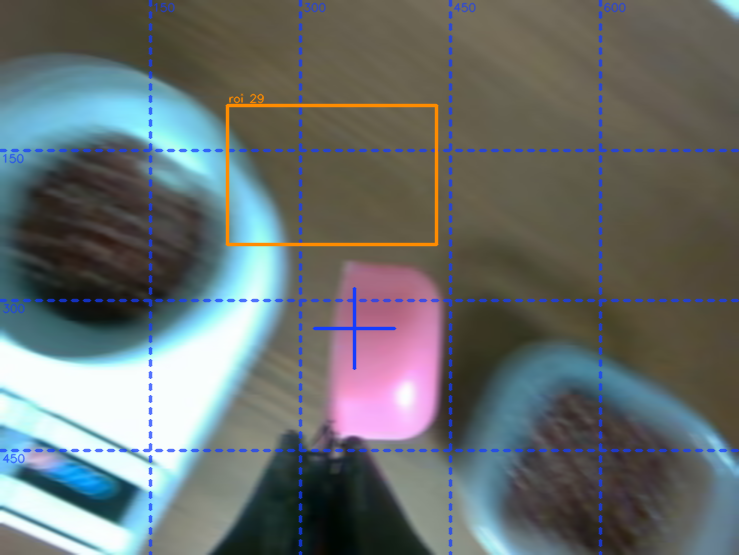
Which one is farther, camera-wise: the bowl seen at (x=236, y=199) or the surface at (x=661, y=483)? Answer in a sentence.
Between the bowl seen at (x=236, y=199) and the surface at (x=661, y=483), the one lying at greater depth is the surface at (x=661, y=483).
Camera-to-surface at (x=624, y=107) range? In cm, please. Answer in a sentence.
The surface at (x=624, y=107) is at a depth of 38.3 centimetres.
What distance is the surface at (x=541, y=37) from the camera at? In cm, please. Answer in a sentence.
The surface at (x=541, y=37) lies at roughly 36.2 centimetres from the camera.
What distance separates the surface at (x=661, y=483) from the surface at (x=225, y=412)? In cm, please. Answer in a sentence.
The real-world distance between the surface at (x=661, y=483) and the surface at (x=225, y=412) is approximately 27.0 centimetres.
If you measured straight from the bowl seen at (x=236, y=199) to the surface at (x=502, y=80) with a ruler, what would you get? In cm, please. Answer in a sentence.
A string stretched from the bowl seen at (x=236, y=199) to the surface at (x=502, y=80) would measure 21.9 centimetres.
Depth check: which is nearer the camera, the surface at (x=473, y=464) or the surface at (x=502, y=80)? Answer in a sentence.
In this photo, of the surface at (x=473, y=464) and the surface at (x=502, y=80), the one closer to the camera is the surface at (x=473, y=464).
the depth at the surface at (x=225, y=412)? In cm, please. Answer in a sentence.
Seen from the camera, the surface at (x=225, y=412) lies at a depth of 28.5 centimetres.
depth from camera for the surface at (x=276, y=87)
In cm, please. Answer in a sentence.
From where the picture was taken, the surface at (x=276, y=87) is about 30.2 centimetres away.
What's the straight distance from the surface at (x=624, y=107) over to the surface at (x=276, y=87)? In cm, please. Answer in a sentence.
The surface at (x=624, y=107) and the surface at (x=276, y=87) are 25.8 centimetres apart.
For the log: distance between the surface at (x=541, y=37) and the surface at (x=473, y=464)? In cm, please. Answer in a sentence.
The straight-line distance between the surface at (x=541, y=37) and the surface at (x=473, y=464) is 29.2 centimetres.
